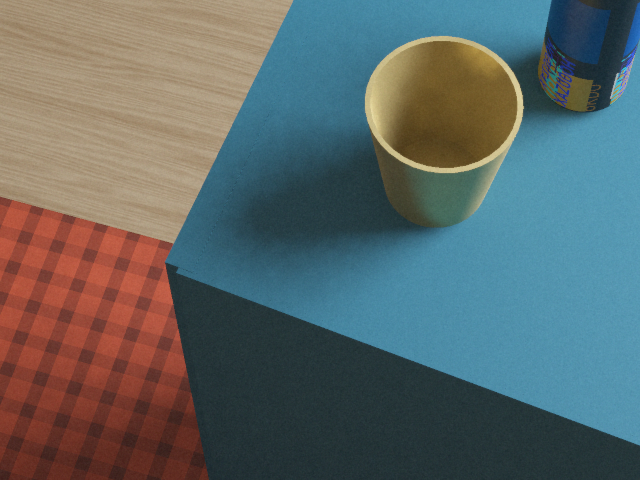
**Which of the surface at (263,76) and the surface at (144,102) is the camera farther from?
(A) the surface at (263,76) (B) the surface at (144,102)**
B

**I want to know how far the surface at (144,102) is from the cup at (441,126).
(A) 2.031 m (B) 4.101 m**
A

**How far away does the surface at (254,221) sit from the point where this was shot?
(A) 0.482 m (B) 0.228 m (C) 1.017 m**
C

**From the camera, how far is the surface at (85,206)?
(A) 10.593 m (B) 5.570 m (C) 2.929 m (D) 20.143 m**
C

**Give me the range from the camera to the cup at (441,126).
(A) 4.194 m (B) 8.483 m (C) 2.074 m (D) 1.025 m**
D

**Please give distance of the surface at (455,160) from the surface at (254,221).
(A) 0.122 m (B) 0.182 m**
A

